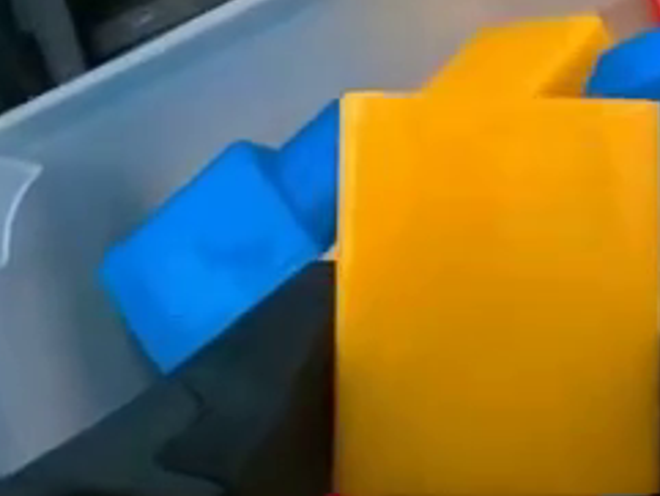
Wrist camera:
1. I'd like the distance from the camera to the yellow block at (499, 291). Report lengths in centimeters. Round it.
9 centimeters
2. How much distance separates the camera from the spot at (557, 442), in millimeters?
88 millimeters
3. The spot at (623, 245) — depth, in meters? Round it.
0.09 meters
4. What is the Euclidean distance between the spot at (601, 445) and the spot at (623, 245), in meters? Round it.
0.02 meters
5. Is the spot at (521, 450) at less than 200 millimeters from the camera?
yes
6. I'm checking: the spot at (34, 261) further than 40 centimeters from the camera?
no
